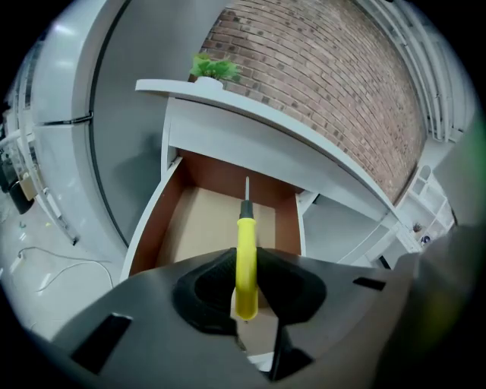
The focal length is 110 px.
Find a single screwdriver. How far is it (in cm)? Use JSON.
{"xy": [244, 254], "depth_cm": 9.4}
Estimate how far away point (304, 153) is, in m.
0.175
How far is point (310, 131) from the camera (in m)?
0.106
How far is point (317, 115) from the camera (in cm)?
56.0
